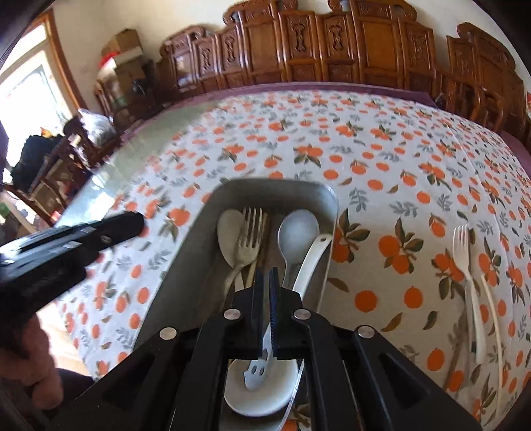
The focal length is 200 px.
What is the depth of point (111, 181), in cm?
44.4
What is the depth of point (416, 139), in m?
0.283
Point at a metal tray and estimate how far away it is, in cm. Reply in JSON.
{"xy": [189, 293], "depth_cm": 17.5}
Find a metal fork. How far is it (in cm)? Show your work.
Location: (248, 246)
Endpoints: (234, 254), (255, 259)
Size in pixels = √((255 − 234)² + (259 − 254)²) = 22 px
True size ≈ 2.2 cm
Distance = focal length × true size / size in pixels = 200 × 2.2 / 22 = 20.0 cm
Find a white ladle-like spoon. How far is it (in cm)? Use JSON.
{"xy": [231, 220], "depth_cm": 21.5}
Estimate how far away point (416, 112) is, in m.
0.353
